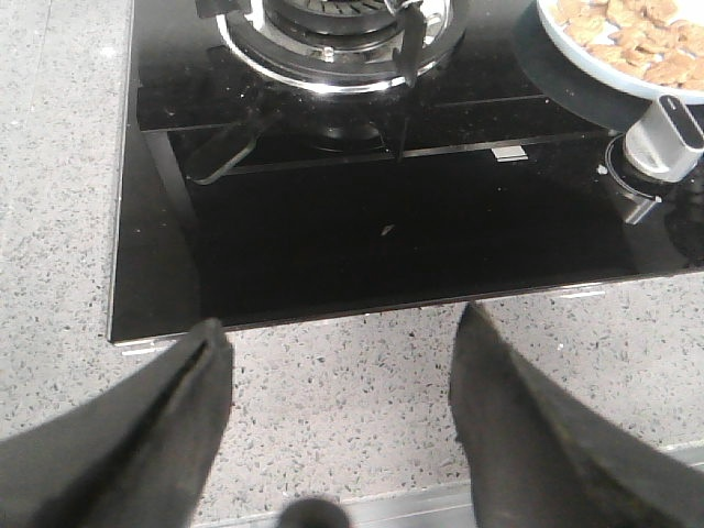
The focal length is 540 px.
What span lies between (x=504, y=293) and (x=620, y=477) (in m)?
0.23

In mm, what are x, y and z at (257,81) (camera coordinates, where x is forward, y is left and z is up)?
(359, 63, 104)

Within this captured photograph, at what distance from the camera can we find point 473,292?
285 millimetres

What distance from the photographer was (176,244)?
292 millimetres

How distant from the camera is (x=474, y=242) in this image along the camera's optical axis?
0.987 feet

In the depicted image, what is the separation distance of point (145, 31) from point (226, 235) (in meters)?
0.18

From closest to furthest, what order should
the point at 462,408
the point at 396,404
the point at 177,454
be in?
the point at 177,454 < the point at 462,408 < the point at 396,404

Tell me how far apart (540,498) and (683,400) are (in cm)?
22.8

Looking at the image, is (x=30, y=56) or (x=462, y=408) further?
(x=30, y=56)

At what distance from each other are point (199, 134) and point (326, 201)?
93 millimetres

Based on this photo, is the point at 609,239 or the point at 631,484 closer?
the point at 631,484

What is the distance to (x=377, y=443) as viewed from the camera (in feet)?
0.81

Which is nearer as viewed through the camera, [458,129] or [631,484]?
[631,484]

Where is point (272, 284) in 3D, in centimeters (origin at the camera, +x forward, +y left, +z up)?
(28.2, 4.2, -2.3)

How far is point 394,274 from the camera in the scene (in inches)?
11.35

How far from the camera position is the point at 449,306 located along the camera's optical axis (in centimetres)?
28.3

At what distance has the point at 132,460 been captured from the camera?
0.07 metres

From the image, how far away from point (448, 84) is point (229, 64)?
14.9 cm

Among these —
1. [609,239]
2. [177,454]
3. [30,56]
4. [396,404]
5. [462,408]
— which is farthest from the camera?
[30,56]

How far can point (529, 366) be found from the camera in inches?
3.73

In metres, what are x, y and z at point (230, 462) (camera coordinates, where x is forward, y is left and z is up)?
(0.239, 0.054, -0.098)

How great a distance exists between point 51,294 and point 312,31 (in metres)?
0.22

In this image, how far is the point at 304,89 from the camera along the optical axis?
352 mm
